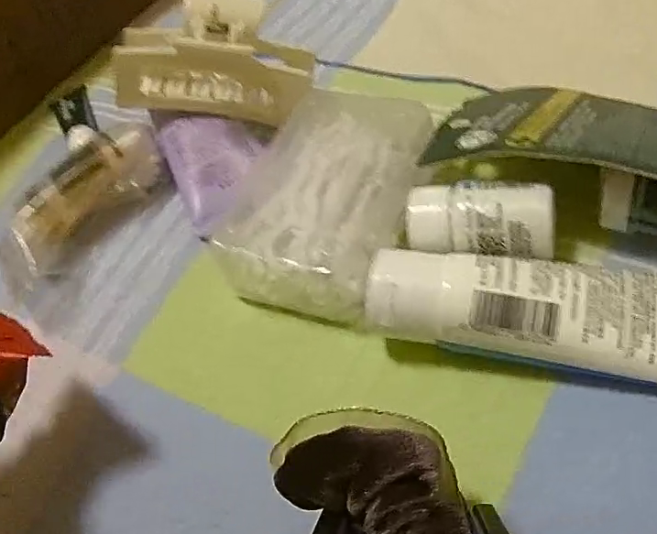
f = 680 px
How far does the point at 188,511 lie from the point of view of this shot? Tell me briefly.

I'd estimate 8.2 inches.

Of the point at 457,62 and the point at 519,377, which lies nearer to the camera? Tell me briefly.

The point at 519,377 is nearer the lens.

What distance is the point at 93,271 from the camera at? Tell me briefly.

About 11.2 inches.

